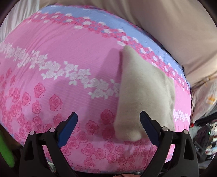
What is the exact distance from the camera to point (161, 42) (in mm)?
453

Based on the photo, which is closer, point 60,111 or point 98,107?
point 60,111

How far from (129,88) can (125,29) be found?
14.64 inches

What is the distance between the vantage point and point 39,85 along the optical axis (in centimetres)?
16.3

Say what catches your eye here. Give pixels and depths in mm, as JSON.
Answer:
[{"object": "sheet", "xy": [61, 65], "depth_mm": 198}]

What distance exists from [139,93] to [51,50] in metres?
0.276

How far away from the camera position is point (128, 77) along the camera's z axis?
20.0 centimetres

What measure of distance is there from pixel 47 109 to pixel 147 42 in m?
0.560

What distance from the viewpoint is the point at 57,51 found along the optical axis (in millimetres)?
203

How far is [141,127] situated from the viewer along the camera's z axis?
14.4 centimetres

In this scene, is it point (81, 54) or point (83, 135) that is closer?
point (83, 135)

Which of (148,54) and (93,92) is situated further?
(148,54)

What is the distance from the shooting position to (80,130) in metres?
0.174

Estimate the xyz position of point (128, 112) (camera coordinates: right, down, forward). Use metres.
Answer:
(0.042, 0.047, 0.162)

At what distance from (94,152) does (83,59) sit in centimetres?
25.6

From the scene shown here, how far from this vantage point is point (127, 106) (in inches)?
6.67

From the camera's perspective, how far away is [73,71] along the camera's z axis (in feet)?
0.683

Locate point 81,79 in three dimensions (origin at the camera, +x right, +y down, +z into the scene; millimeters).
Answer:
(-67, -24, 210)
